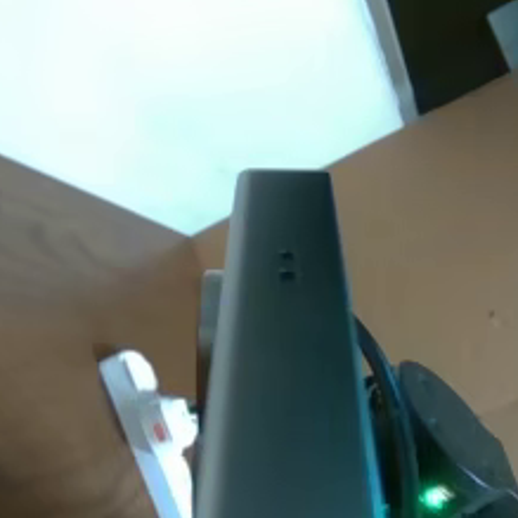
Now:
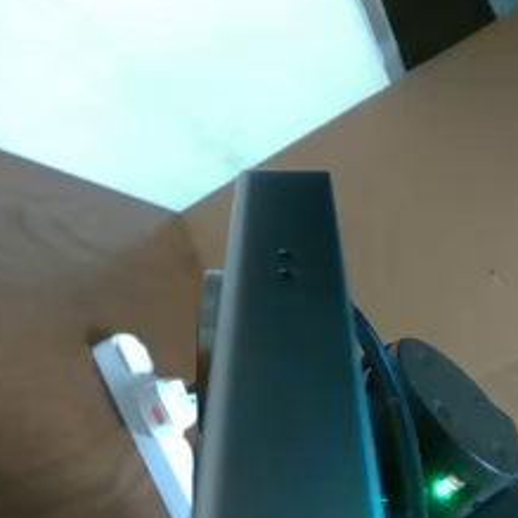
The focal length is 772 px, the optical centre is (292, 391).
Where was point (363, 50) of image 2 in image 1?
[376, 90]
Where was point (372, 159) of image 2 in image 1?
[380, 198]
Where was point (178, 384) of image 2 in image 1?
[181, 403]
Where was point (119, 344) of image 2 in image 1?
[126, 360]
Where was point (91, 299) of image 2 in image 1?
[102, 315]
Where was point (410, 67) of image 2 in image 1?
[423, 112]
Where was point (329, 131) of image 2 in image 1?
[338, 168]
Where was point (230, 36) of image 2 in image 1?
[254, 72]
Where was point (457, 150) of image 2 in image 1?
[465, 194]
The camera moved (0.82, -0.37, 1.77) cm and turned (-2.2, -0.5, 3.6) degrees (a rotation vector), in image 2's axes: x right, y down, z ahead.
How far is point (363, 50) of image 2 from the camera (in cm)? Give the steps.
Match in image 1: (376, 90)
Lens distortion: small
Corrected for the turn = (376, 90) rotated by (2.2, 0.5, -3.6) degrees = (364, 50)
Shift in x = 364 - 363 = 1 px, too small to triangulate
Depth ~ 90.9 cm
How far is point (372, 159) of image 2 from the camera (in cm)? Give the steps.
Match in image 1: (380, 198)
Lens distortion: small
Corrected for the turn = (380, 198) rotated by (2.2, 0.5, -3.6) degrees = (374, 161)
Shift in x = 374 - 372 = 2 px, too small to triangulate
Depth ~ 104.5 cm
